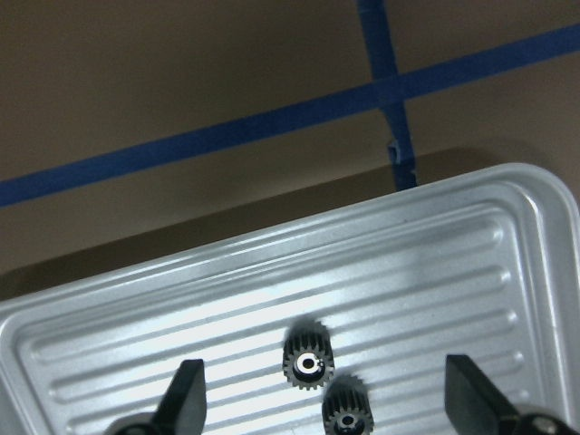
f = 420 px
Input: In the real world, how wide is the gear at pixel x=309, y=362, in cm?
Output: I'd estimate 2.0 cm.
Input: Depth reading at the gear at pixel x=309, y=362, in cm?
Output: About 17.8 cm.
